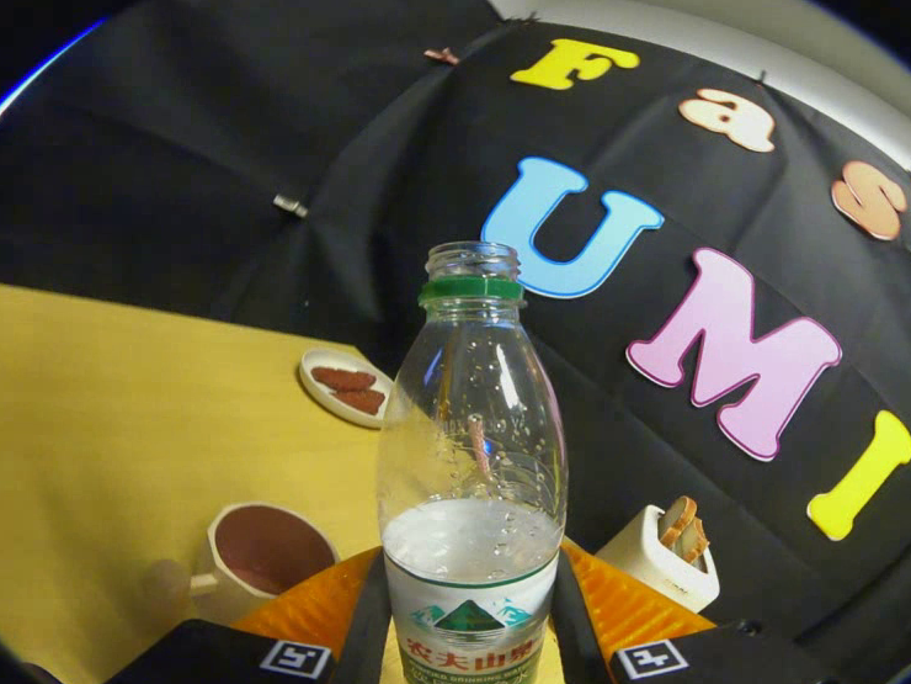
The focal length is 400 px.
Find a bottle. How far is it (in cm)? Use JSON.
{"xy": [473, 483], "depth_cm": 10.1}
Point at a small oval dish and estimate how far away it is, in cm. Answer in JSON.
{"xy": [345, 385], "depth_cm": 64.6}
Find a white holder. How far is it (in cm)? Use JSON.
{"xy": [664, 551], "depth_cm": 32.3}
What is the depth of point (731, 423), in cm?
56.8
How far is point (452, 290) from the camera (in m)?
0.105
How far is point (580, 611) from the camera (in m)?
0.095
